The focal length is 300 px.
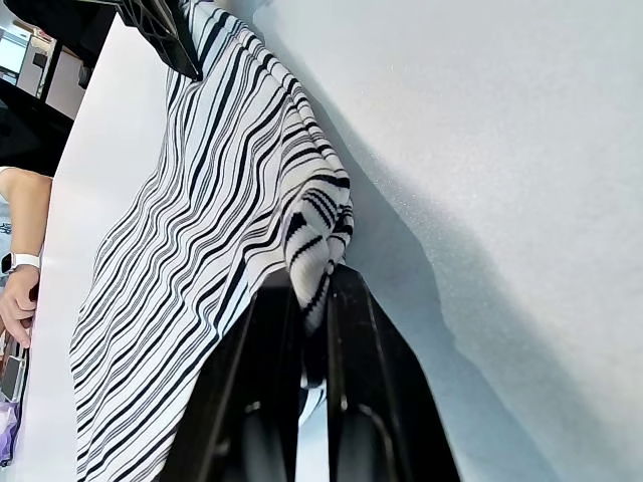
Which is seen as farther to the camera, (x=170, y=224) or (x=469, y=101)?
(x=170, y=224)

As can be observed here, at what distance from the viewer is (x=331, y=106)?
13.4cm

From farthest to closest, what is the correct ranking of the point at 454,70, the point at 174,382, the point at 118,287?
the point at 118,287, the point at 174,382, the point at 454,70

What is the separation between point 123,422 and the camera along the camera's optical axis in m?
0.21

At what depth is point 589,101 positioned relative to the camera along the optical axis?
77 millimetres

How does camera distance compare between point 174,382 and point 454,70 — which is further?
point 174,382

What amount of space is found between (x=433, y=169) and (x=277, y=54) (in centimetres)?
12.1

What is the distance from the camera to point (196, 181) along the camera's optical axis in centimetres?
19.7

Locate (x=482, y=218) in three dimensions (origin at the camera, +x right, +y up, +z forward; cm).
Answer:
(4.6, 1.1, 8.8)

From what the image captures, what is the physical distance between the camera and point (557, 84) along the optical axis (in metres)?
0.08

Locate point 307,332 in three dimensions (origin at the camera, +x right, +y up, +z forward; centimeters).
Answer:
(-0.4, -1.8, 7.3)

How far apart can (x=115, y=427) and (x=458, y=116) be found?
0.28 metres

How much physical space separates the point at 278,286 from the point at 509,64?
9.4cm

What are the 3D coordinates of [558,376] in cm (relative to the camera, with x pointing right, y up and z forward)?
(5.5, -2.8, 7.2)

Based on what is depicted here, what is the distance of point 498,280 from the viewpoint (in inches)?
3.25

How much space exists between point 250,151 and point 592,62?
132 mm

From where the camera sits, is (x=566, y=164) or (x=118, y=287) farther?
(x=118, y=287)

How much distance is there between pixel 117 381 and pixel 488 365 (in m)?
0.25

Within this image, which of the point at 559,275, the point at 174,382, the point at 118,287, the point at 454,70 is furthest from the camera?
the point at 118,287

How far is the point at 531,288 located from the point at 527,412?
30 mm

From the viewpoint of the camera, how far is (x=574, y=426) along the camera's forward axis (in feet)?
0.22

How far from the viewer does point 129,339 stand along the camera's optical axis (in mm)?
223

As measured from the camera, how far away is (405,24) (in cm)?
11.9
